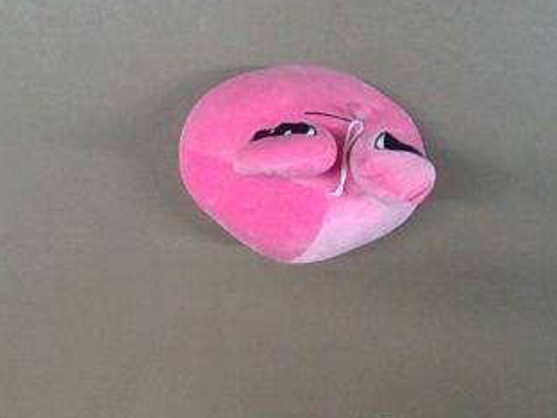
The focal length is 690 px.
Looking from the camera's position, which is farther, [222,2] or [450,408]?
[450,408]

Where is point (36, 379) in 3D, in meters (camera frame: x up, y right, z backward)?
(-0.163, -0.231, -0.640)

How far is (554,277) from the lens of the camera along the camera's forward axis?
25.10 inches

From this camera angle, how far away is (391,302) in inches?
25.02

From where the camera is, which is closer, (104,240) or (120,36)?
(120,36)

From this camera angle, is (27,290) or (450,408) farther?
(450,408)

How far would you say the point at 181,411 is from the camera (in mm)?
652

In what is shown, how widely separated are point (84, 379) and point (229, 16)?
0.358 meters

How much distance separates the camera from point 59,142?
0.591 metres

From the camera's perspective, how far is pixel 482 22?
1.922 ft

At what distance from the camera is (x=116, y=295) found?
623 millimetres

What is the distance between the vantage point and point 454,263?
630 mm

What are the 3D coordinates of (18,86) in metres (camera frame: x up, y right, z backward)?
(0.106, -0.226, -0.579)

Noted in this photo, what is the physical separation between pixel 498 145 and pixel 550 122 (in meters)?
0.046

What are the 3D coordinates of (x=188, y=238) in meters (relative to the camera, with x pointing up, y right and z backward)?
(-0.026, -0.082, -0.614)

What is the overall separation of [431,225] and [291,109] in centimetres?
21.7

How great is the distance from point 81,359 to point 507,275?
15.55 inches

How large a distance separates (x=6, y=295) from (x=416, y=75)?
41.5 centimetres

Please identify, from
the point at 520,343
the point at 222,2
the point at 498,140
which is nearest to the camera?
the point at 222,2

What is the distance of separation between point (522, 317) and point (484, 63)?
0.746ft

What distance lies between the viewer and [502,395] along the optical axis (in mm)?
660

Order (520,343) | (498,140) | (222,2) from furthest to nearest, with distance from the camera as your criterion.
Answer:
(520,343) → (498,140) → (222,2)

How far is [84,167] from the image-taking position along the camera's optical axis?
59.6 cm
